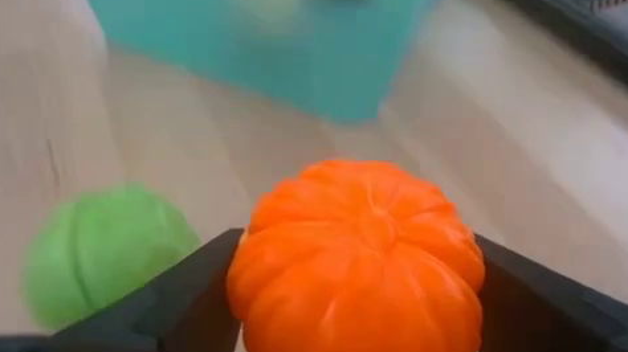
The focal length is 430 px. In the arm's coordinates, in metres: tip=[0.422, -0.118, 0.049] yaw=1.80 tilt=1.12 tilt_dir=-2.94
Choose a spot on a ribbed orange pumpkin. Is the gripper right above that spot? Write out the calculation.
Ribbed orange pumpkin: at (354, 283)
Spot straight below the gripper: (354, 255)
Offset right in the image: about -0.005 m
Offset up in the image: about -0.023 m
Image right, in the arm's axes = (cos(yaw), sin(yaw)) = (cos(1.80), sin(1.80)) = (-0.227, 0.974)
Image up, in the arm's axes = (-sin(yaw), cos(yaw)) = (-0.974, -0.227)
Move = offset right * image right + offset up * image up = -0.005 * (-0.227, 0.974) + (-0.023) * (-0.974, -0.227) = (0.024, 0.000) m
Goal = tip + move = (0.422, -0.118) + (0.024, 0.000) = (0.446, -0.118) m
Distance to move = sqrt(0.024^2 + 0.000^2) = 0.024 m
Lined up (within 0.02 m)? 0.024 >= 0.02, so no
